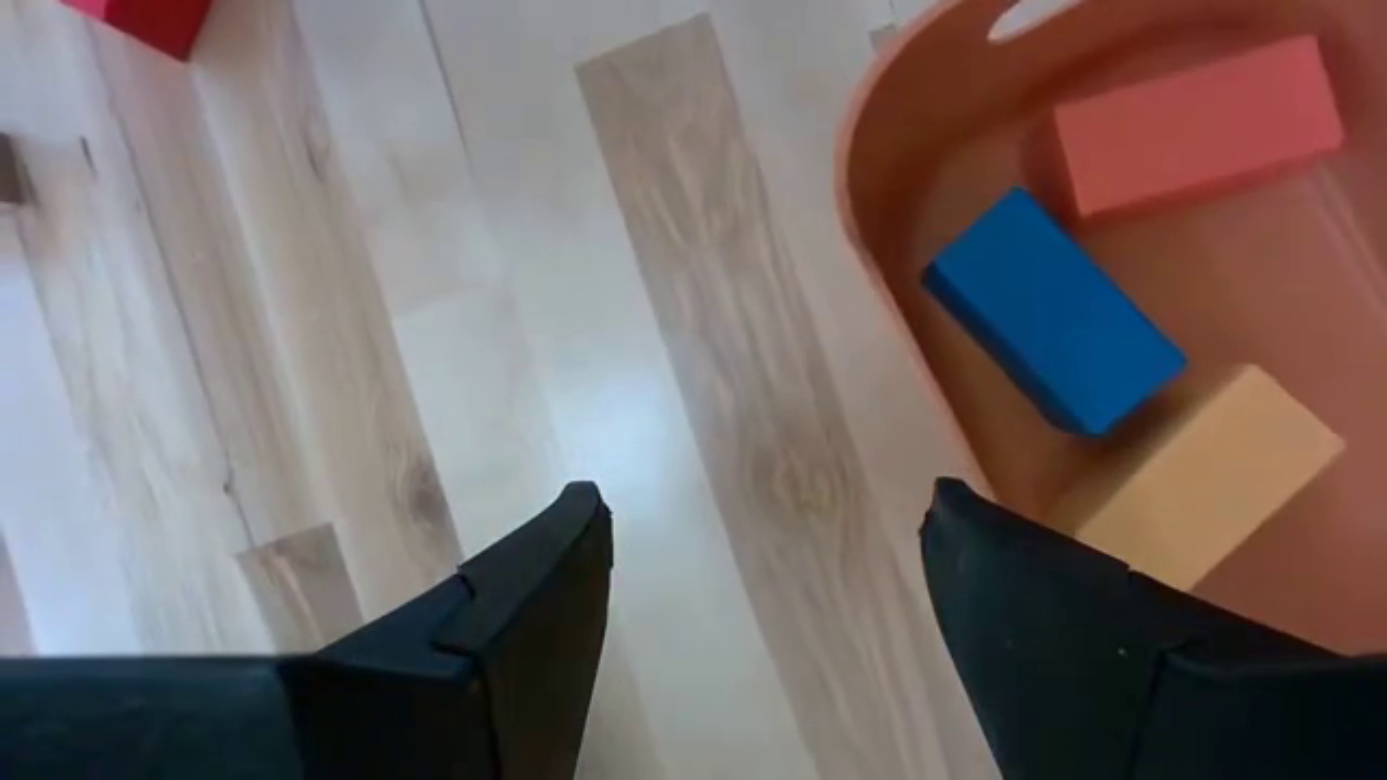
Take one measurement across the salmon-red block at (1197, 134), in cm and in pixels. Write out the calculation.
True size: about 2.9 cm
Endpoints: (1180, 73), (1213, 187)
Size in pixels = sqrt((1213 - 1180)^2 + (187 - 73)^2) = 119 px
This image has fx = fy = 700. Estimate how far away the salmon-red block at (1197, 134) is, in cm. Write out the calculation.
Distance = focal length * true size / size in pixels = 700 * 2.9 / 119 = 17.1 cm
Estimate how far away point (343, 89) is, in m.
0.238
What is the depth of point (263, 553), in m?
0.246
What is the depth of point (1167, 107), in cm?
17.1
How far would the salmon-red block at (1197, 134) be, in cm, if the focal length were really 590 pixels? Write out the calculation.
Distance = focal length * true size / size in pixels = 590 * 2.9 / 119 = 14.4 cm
